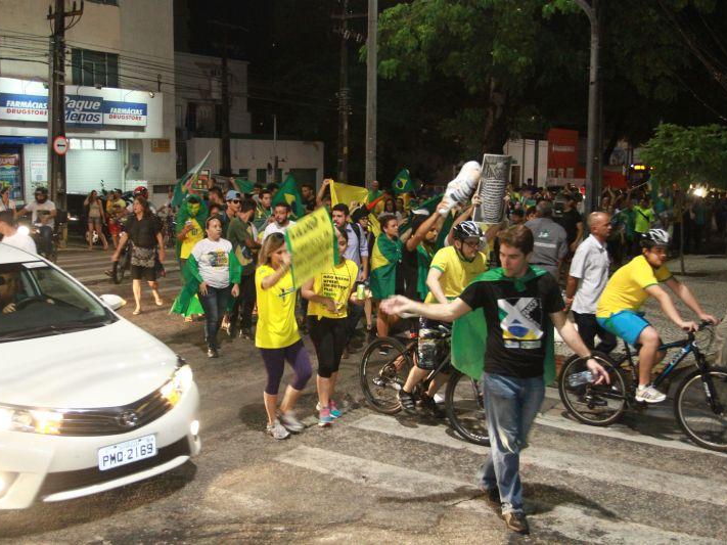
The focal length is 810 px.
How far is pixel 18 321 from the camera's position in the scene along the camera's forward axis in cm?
589

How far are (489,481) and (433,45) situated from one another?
54.8 feet

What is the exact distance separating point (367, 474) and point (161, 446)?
160 centimetres

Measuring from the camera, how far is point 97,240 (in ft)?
79.7

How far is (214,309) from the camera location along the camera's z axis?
1002 cm

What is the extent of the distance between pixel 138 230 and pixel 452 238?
6632mm

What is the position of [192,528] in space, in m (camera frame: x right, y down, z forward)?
(-1.06, 1.59, 5.04)

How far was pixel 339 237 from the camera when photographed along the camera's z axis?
854 centimetres

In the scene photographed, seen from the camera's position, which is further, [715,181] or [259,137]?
[259,137]

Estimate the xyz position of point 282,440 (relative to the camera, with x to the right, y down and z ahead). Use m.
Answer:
(-0.68, 1.42, 6.85)

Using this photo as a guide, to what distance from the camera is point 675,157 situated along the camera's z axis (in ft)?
47.3

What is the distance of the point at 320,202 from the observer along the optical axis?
13.0 metres

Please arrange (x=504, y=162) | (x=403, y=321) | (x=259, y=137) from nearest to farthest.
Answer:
1. (x=504, y=162)
2. (x=403, y=321)
3. (x=259, y=137)

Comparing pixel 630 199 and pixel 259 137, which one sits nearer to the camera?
pixel 630 199

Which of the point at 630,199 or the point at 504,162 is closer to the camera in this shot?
the point at 504,162

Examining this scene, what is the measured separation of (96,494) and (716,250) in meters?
23.3

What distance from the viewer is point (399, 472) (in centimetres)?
606

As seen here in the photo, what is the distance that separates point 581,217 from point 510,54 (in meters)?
6.01

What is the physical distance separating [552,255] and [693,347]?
3185 millimetres

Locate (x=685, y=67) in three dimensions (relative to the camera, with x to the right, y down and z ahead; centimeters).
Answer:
(852, -541, 2171)

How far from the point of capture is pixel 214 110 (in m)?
44.2

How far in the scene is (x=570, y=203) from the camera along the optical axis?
48.9 ft

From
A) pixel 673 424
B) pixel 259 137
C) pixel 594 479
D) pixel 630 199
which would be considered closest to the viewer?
pixel 594 479
